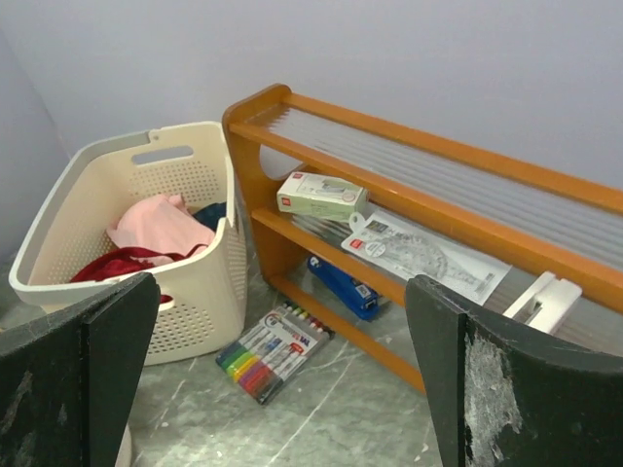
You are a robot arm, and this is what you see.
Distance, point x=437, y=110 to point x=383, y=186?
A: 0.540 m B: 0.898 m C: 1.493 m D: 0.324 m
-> D: 0.324 m
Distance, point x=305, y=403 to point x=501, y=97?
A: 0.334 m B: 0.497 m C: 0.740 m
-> B: 0.497 m
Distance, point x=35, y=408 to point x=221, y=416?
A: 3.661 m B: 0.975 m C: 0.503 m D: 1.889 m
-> C: 0.503 m
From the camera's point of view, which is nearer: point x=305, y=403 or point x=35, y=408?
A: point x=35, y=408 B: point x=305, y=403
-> A: point x=35, y=408
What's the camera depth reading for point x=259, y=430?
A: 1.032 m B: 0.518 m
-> B: 0.518 m
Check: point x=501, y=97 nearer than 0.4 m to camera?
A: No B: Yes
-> A: No
